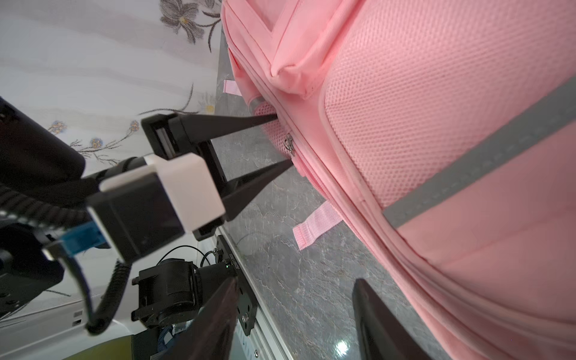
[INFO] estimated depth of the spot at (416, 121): 0.092 m
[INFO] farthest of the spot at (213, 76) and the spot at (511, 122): the spot at (213, 76)
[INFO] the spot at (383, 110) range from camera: 0.102 m
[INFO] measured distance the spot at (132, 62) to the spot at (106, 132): 0.182 m
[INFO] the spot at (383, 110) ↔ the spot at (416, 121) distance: 0.016 m
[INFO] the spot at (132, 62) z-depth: 0.492 m
